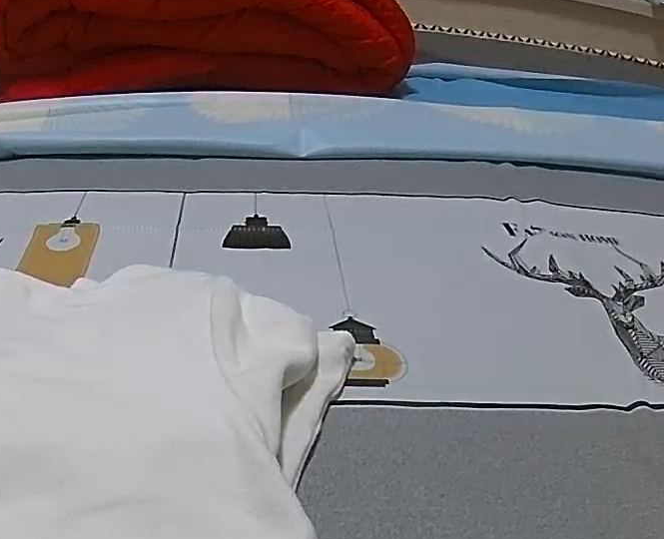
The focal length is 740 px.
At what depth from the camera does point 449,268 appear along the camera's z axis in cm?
63.8

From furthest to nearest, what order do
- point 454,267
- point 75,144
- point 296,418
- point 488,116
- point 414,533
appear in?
point 488,116, point 75,144, point 454,267, point 296,418, point 414,533

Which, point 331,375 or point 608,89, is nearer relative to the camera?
point 331,375

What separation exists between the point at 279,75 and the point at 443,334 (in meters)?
0.574

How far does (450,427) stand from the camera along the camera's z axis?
0.456 meters

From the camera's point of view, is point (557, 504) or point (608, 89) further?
point (608, 89)

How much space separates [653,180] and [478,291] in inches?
17.05

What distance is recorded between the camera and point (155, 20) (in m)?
0.939

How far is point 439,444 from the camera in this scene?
44.2 cm

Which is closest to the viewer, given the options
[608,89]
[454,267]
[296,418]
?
[296,418]

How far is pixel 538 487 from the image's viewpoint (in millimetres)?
415

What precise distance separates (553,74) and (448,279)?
0.793 m

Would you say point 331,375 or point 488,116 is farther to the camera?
point 488,116

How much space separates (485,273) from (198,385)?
324mm

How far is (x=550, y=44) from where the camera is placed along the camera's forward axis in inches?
59.47

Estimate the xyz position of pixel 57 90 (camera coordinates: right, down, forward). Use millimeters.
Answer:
(-365, -259, 966)

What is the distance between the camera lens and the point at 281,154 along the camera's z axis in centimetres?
83.6

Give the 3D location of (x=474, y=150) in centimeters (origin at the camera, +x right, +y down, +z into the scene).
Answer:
(17.1, -14.3, 87.0)

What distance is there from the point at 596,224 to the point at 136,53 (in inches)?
24.62

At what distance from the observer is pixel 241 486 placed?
1.103 feet

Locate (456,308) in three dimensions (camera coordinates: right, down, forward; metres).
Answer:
(0.098, 0.029, 0.580)

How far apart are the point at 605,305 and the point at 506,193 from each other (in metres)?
0.222

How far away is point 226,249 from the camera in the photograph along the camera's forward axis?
0.638 metres
